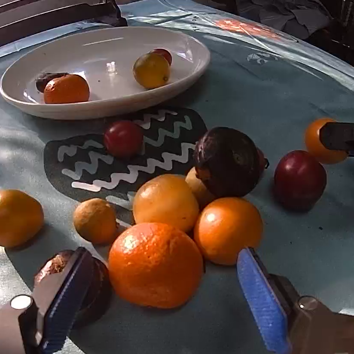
<question>Can the hand, opened 8.4 centimetres, get around the dark wrinkled fruit at (228, 160)?</question>
<answer>yes</answer>
<question>To grasp the brown fruit at (95, 219), what opening width is needed, in cm? Leave out the unit.</question>
<answer>2.6</answer>
<question>What's the red fruit at (122, 138)'s width, in cm? Leave out the unit.</question>
<answer>3.1</answer>
